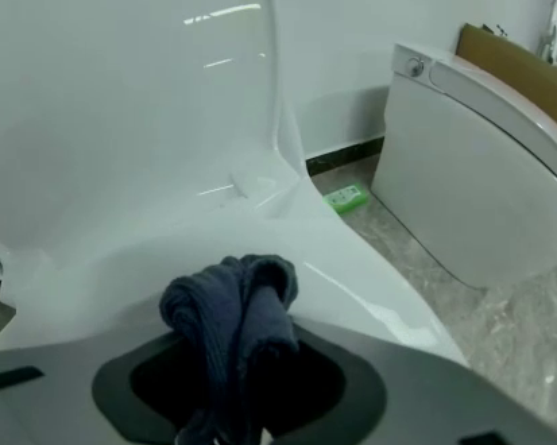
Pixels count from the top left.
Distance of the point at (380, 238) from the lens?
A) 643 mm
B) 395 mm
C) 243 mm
A
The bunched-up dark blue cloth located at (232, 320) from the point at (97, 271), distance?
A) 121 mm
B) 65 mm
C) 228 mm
A
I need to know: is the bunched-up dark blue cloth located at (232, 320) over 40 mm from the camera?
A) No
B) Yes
B
